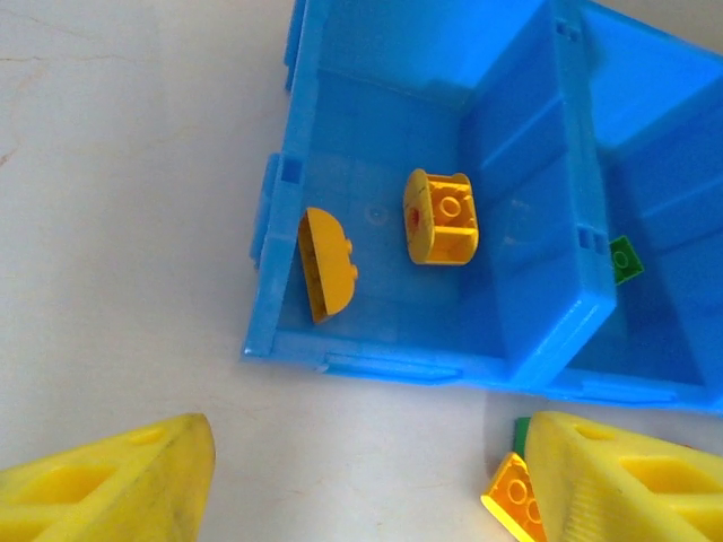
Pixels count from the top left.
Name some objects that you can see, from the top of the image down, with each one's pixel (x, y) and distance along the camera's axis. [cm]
1. blue plastic bin: [586, 137]; 23.7 cm
2. yellow toy block: [441, 226]; 26.8 cm
3. green toy block: [627, 264]; 34.0 cm
4. yellow toy block: [330, 273]; 24.5 cm
5. yellow toy block: [510, 497]; 25.8 cm

